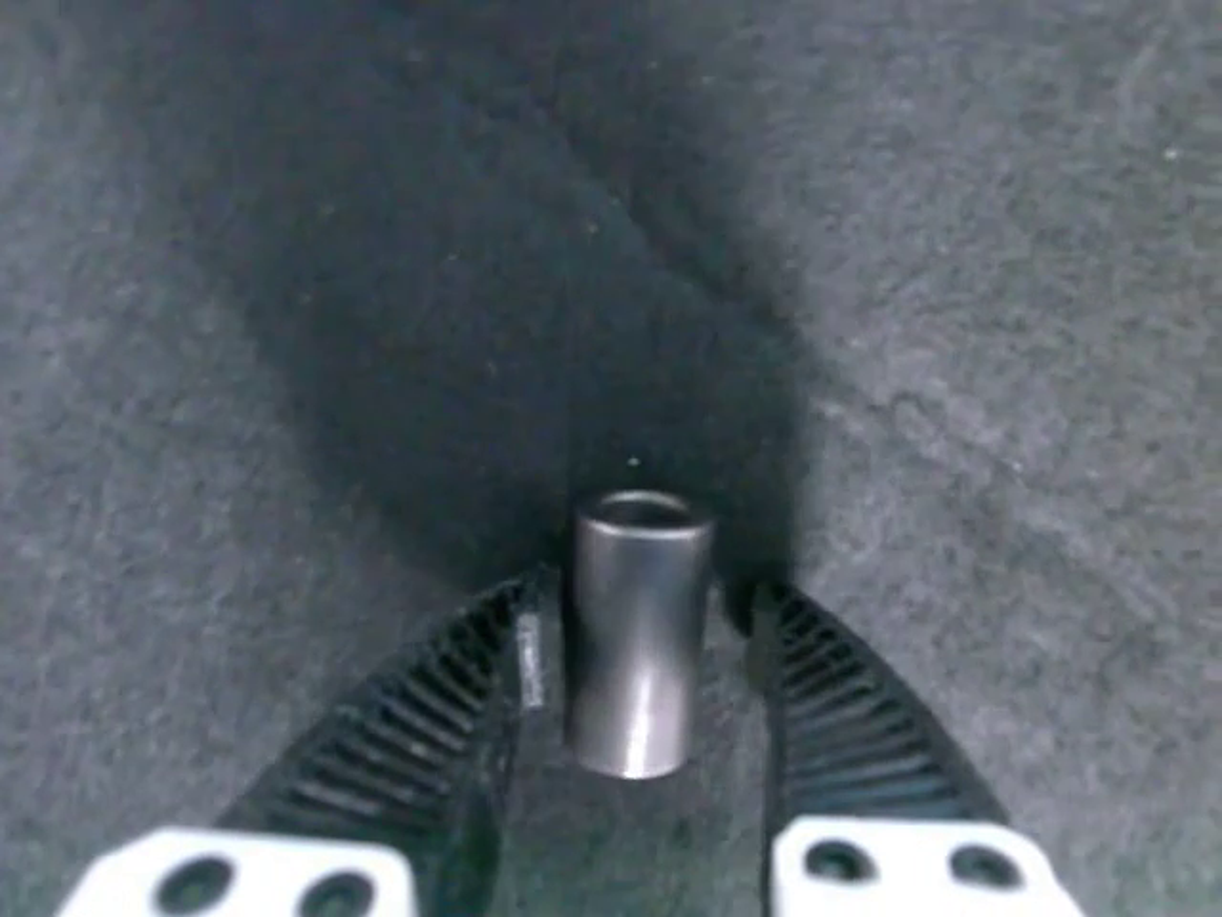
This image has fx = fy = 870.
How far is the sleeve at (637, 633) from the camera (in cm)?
11.8
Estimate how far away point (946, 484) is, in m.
0.125
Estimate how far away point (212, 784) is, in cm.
15.0
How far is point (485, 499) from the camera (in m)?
0.132
